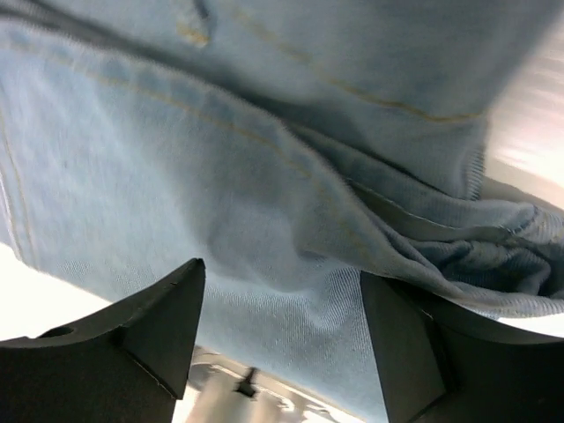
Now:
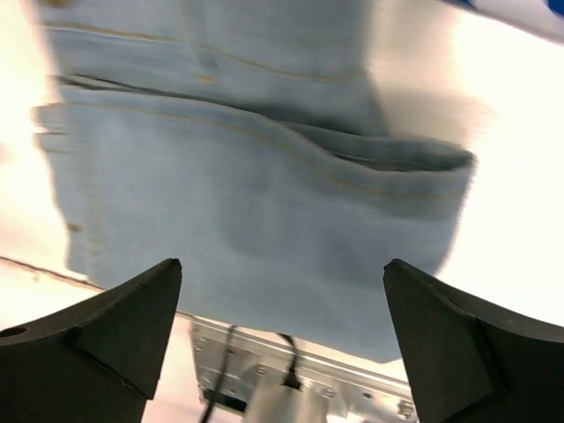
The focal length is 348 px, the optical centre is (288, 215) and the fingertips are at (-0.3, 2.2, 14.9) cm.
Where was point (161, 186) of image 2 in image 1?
[109, 170]
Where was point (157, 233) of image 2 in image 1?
[103, 224]
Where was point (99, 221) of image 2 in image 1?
[24, 199]
